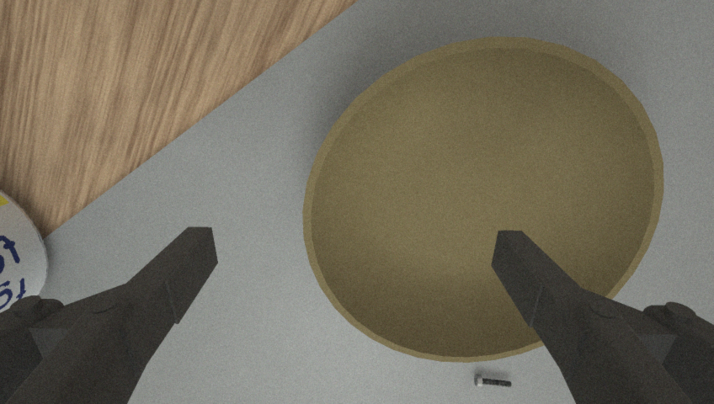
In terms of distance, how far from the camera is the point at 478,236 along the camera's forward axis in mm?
146

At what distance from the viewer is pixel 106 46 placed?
0.127 m

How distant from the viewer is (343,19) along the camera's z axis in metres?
0.121

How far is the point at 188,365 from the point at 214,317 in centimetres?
3.7

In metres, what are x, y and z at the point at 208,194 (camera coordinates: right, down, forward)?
(-0.063, -0.003, 0.146)

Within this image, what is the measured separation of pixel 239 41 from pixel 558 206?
0.138m

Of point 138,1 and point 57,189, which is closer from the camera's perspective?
point 138,1

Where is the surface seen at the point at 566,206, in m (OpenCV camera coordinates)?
(0.083, 0.002, 0.137)

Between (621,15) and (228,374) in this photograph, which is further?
(228,374)

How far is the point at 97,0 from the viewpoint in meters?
0.122

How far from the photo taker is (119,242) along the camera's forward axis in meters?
0.155

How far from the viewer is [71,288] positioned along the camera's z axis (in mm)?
165

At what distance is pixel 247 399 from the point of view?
0.623 feet

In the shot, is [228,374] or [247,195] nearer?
[247,195]

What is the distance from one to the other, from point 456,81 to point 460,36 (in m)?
0.020

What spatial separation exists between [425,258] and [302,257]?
0.180ft

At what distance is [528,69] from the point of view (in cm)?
10.9
